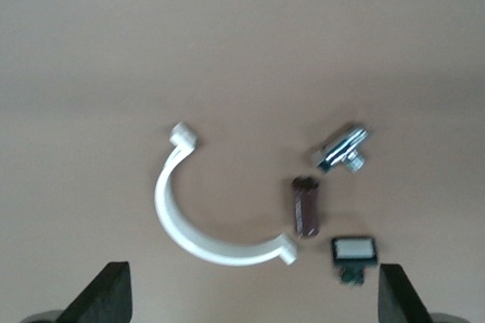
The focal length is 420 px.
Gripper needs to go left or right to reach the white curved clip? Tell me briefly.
I'm going with left.

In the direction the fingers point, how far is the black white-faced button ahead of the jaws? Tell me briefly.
Approximately 28.6 cm.

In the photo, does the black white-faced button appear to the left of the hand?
No.

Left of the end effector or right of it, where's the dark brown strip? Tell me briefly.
Confirmed: right.

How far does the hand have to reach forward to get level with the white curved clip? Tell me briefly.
About 29.6 cm.

